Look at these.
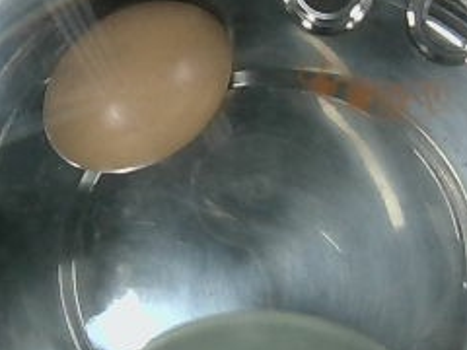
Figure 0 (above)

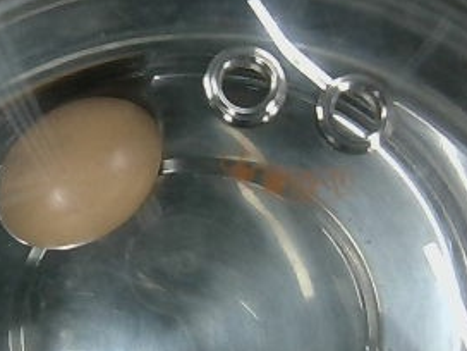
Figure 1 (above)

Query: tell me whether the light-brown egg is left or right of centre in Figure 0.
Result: left
